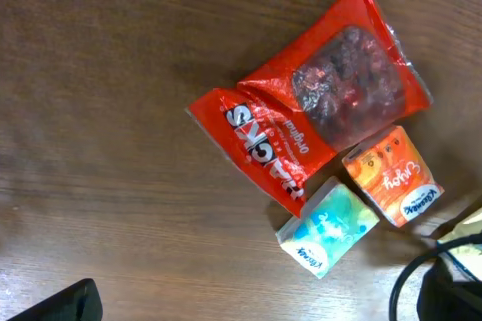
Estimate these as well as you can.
How much should the end effector move right or left, up or down, and forward or back to get to the snack bag at column 339, row 85?
Options: right: 56 millimetres, up: 31 millimetres, forward: 168 millimetres | left: 56 millimetres, up: 31 millimetres, forward: 168 millimetres | right: 56 millimetres, down: 31 millimetres, forward: 168 millimetres | left: 56 millimetres, down: 31 millimetres, forward: 168 millimetres
right: 56 millimetres, up: 31 millimetres, forward: 168 millimetres
How far left or right should I steer the arm to line up with the teal tissue pack?
Options: left: 47 millimetres | right: 47 millimetres
right: 47 millimetres
Depth of the teal tissue pack from the viewer?
Options: 270 millimetres | 490 millimetres
270 millimetres
